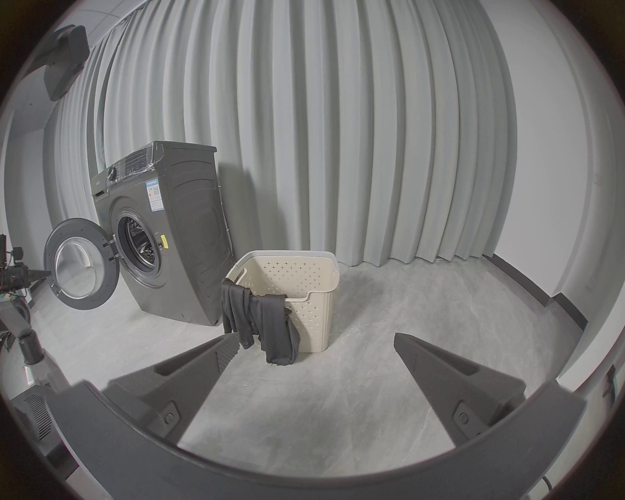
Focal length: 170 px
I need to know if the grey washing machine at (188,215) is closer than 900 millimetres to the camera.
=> Yes.
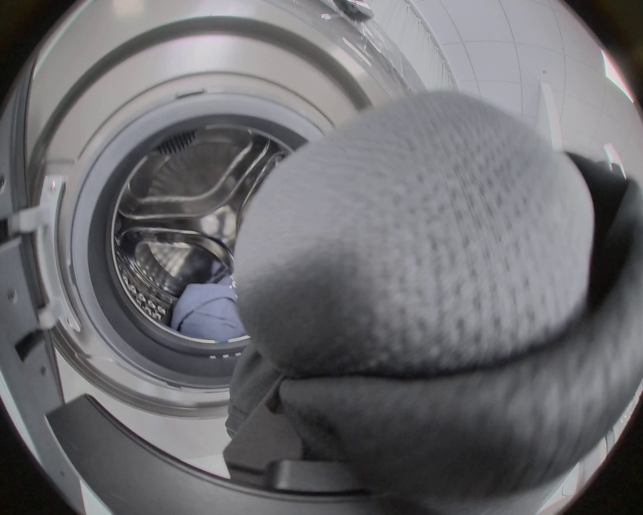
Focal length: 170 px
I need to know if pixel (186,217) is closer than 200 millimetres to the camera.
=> No.
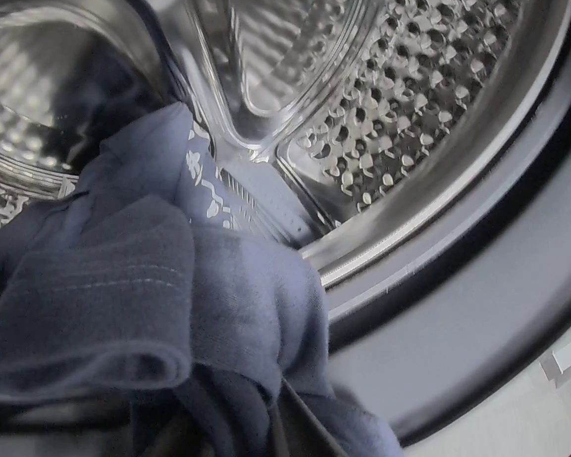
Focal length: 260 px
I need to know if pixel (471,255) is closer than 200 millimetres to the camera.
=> Yes.
